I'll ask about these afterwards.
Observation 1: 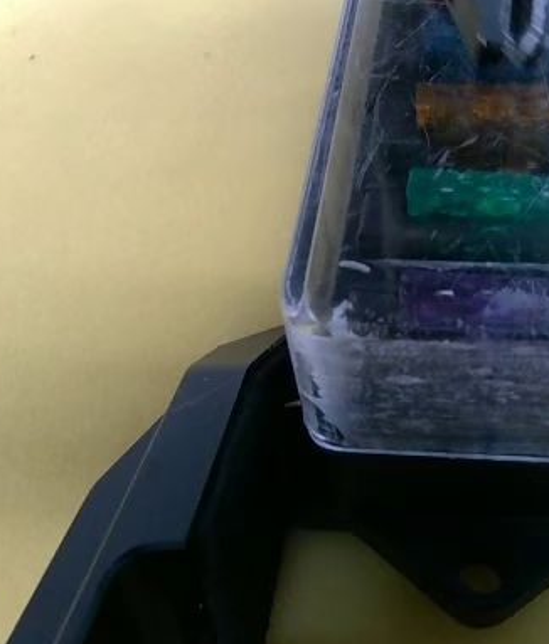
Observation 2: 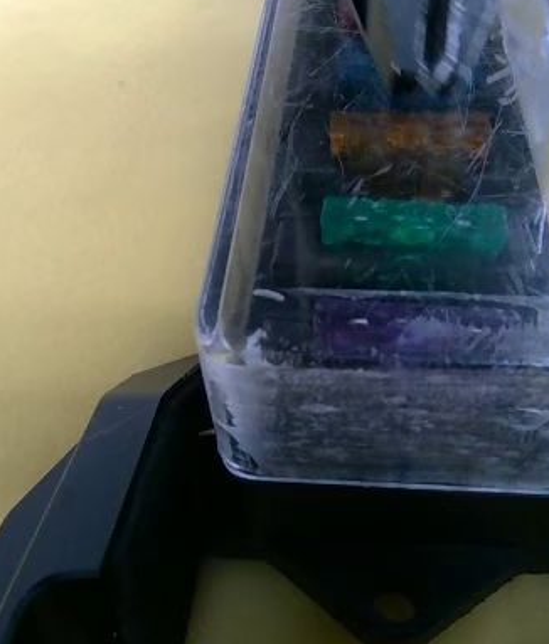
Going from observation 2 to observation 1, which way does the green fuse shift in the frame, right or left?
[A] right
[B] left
A
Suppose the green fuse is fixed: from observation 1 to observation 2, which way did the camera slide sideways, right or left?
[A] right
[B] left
A
